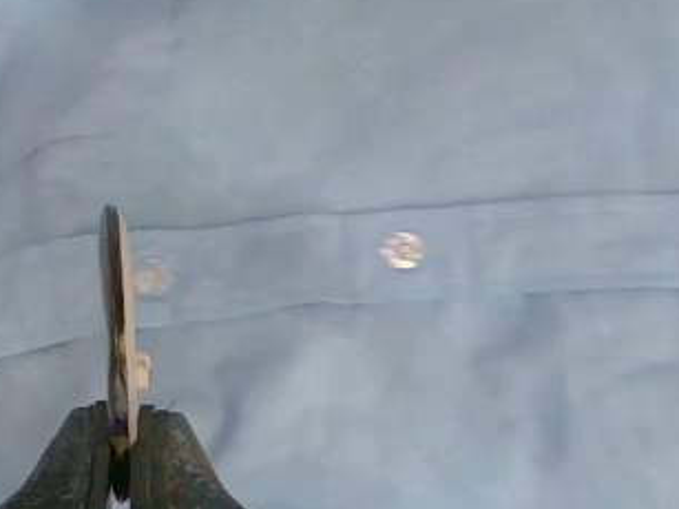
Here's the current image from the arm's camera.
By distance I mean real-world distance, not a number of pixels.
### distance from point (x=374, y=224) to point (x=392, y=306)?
about 2.6 cm

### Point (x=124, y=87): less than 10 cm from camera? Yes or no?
no

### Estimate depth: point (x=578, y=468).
about 30.3 cm

